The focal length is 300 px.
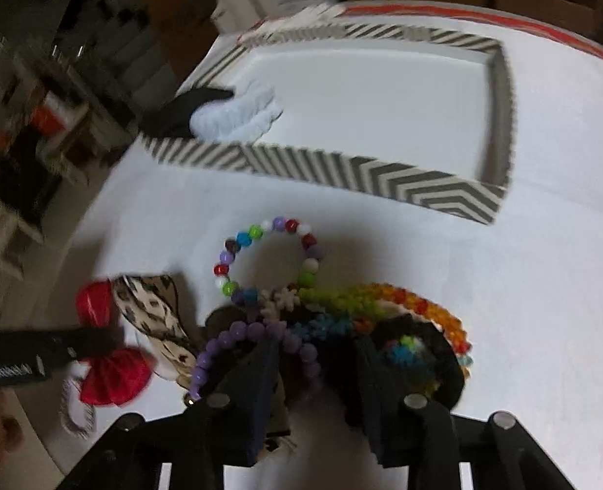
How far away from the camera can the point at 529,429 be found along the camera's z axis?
97mm

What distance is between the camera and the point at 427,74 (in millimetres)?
247

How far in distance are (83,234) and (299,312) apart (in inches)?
12.36

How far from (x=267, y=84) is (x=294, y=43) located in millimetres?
158

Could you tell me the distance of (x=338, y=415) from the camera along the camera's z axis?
0.134 meters

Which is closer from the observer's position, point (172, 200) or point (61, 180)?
point (172, 200)

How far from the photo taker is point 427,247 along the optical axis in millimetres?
165

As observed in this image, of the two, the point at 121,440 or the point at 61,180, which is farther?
the point at 61,180

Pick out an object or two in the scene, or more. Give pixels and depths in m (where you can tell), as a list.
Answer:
- leopard-print bow [154, 319]: 0.157 m
- purple bead bracelet [246, 333]

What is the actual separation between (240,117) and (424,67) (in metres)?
0.196

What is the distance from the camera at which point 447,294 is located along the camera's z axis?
14.8 centimetres

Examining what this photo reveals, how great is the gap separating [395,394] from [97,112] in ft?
8.448

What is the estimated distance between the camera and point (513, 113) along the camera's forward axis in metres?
0.150

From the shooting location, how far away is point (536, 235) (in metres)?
0.145

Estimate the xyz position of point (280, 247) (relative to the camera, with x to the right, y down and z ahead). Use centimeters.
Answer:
(-1.4, 0.2, 19.5)

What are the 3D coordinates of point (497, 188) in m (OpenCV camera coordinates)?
(0.101, -0.031, 0.129)

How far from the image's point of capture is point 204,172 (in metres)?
0.263
